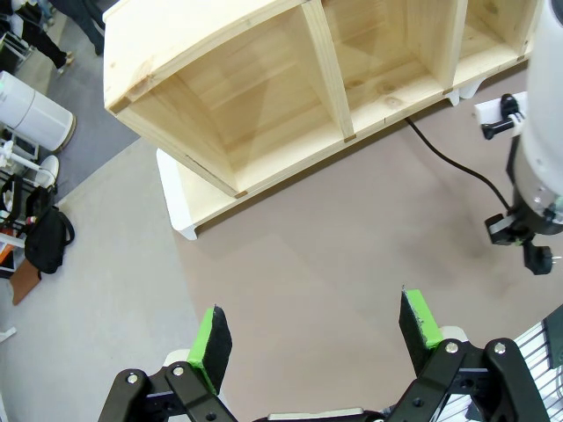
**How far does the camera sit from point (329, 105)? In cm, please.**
41 cm

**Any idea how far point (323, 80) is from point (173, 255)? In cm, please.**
141 cm

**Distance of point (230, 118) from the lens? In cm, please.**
54 cm

